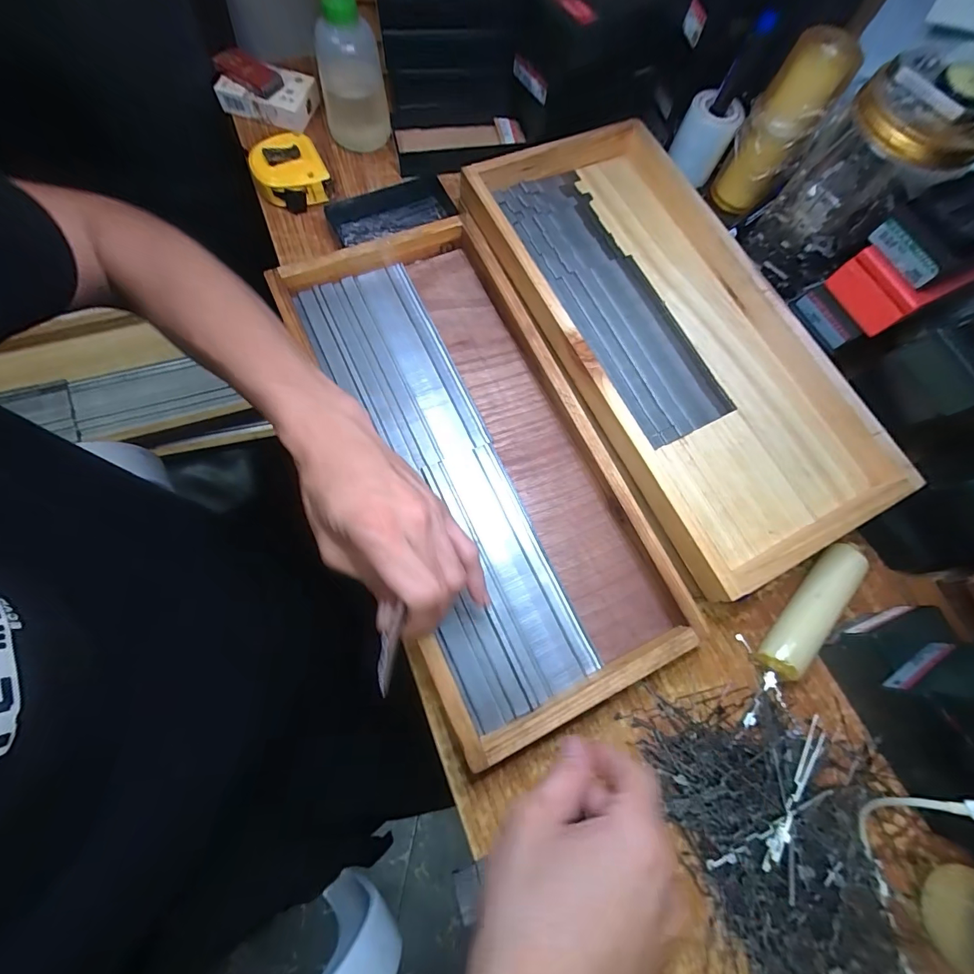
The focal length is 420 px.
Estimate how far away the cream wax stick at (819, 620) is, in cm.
34.4
